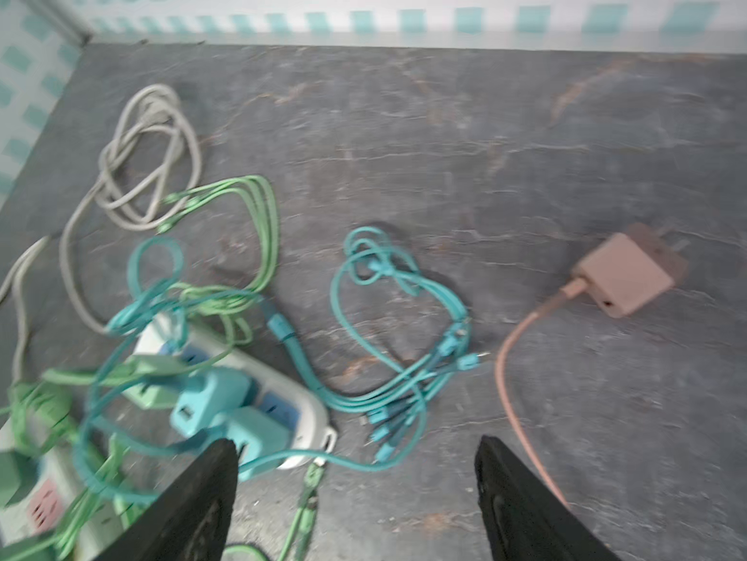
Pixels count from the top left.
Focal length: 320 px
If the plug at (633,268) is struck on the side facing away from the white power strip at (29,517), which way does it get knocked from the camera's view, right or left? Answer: left
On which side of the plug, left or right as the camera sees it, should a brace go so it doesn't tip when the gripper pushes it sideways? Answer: right
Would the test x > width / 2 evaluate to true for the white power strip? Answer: no
